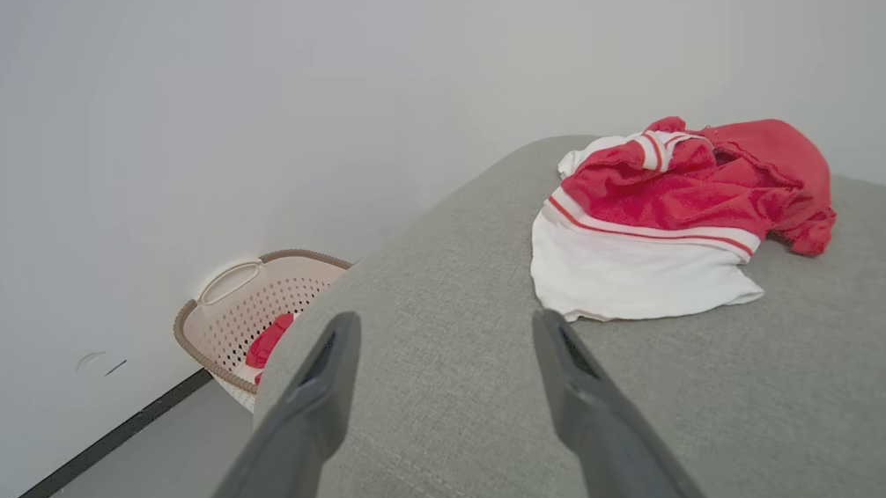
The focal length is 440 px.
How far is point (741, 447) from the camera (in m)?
0.207
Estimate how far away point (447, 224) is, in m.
0.396
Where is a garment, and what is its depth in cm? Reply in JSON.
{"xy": [668, 203], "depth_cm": 32.5}
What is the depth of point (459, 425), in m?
0.233
